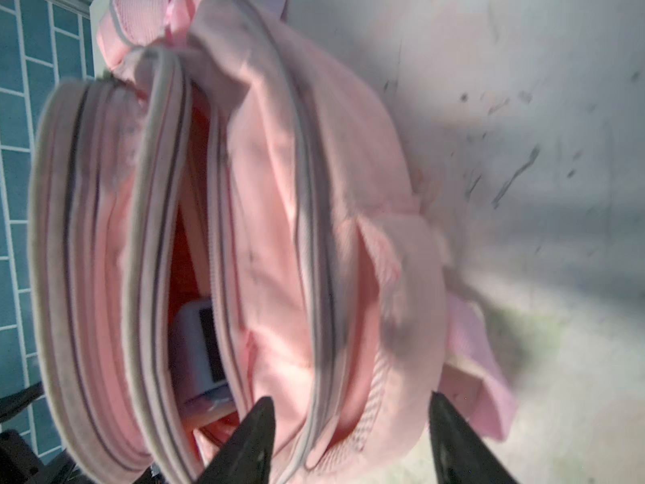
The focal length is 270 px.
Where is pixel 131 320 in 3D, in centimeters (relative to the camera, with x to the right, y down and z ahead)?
(-7.8, 3.1, 11.9)

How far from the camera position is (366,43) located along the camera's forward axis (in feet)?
0.556

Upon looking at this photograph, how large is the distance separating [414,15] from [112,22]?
27.7cm

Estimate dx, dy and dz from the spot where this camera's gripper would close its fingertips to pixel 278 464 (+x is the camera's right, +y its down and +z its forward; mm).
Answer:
(-28, 43, 34)

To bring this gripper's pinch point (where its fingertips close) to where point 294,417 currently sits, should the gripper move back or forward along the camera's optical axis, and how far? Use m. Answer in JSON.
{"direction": "forward", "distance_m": 0.032}

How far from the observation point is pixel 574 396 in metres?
0.107

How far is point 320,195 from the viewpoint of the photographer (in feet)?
0.362

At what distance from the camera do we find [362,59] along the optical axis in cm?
17.2

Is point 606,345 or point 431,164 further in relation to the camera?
point 431,164

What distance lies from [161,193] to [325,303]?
82mm

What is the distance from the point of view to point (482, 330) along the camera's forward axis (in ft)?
0.427

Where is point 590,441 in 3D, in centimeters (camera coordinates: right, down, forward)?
(11.7, 8.1, 10.4)

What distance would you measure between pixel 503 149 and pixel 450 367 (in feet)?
0.355

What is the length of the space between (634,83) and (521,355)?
112mm

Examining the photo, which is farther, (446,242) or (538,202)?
(446,242)

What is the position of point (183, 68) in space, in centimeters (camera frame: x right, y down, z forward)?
(-6.3, -7.4, 13.4)

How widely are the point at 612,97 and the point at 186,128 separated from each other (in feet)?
0.576

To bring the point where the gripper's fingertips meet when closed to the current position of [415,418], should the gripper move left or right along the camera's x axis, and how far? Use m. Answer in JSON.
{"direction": "right", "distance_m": 0.032}

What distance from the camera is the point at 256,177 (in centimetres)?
11.7

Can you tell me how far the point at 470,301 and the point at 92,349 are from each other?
18.2 centimetres

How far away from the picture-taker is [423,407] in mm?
111

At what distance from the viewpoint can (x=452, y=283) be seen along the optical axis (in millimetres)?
141

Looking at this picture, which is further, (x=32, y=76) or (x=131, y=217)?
(x=32, y=76)

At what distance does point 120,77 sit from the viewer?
0.471ft

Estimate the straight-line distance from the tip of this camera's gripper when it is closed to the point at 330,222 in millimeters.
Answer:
64
